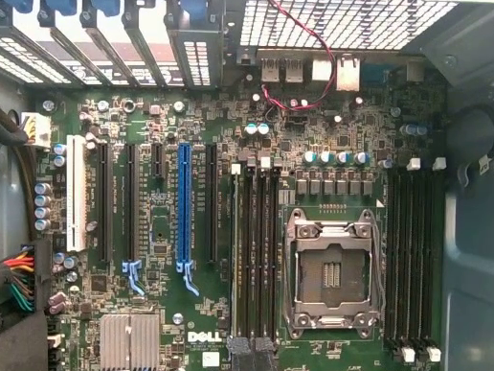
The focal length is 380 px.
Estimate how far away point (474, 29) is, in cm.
20.4
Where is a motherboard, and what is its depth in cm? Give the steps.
Location: (209, 219)
Edges: (53, 239), (440, 239)
Size in pixels = 440 − 53 = 387 px
True size ≈ 30.9 cm
Depth = focal length × true size / size in pixels = 380 × 30.9 / 387 = 30.3 cm
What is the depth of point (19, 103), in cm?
28.3
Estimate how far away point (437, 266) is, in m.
0.306
